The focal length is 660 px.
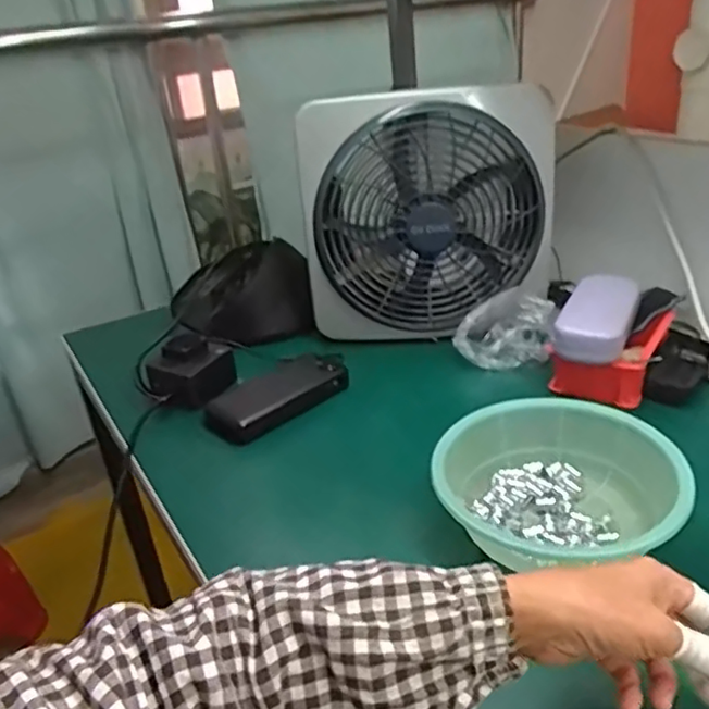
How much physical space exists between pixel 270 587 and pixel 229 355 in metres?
0.492

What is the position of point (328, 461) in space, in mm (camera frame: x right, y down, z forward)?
(-29, 121, 744)

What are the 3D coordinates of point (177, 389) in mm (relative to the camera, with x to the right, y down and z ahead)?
(-199, 40, 746)

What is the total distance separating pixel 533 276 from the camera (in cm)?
82.7

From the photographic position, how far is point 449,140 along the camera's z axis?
0.752 metres

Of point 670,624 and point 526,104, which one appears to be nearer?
point 670,624

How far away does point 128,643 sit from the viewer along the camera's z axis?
31.3 cm

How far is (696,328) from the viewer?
2.594ft

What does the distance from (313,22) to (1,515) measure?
1.670 meters

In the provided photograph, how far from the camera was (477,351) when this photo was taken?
31.33 inches

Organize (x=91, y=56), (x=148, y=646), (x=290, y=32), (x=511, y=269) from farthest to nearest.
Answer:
(x=290, y=32) → (x=91, y=56) → (x=511, y=269) → (x=148, y=646)

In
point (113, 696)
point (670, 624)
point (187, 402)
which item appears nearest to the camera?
point (113, 696)

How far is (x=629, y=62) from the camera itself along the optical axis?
2.551 meters

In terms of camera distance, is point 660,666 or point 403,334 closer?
point 660,666

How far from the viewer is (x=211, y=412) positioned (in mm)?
715

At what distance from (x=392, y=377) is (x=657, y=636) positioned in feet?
1.702

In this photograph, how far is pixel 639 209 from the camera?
0.813 m

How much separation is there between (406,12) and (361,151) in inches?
15.45

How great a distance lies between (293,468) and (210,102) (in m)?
1.427

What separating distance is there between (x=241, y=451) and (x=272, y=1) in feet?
4.938

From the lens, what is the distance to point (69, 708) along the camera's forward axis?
0.281m

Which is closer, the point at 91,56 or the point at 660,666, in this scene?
the point at 660,666

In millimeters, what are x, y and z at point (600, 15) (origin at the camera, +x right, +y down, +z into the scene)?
(939, -1291, 2521)
